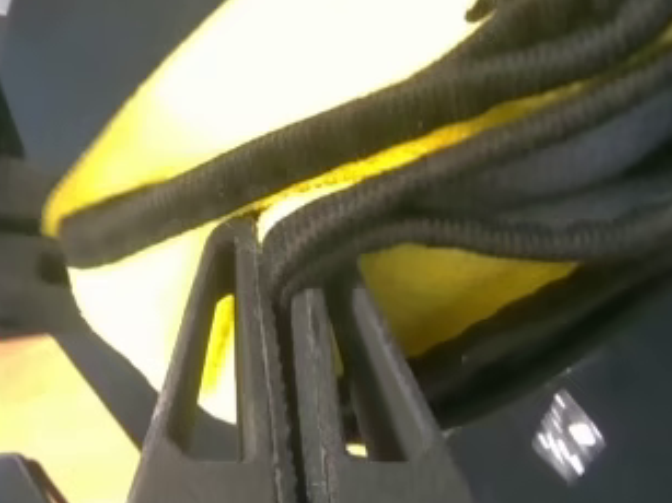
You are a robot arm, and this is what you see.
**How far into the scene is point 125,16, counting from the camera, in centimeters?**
49.9cm

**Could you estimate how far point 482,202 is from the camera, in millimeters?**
112mm

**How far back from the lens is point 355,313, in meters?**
0.102m

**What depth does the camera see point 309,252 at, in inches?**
4.0in

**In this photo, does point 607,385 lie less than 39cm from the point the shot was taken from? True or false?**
True

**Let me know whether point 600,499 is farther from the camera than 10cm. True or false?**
True

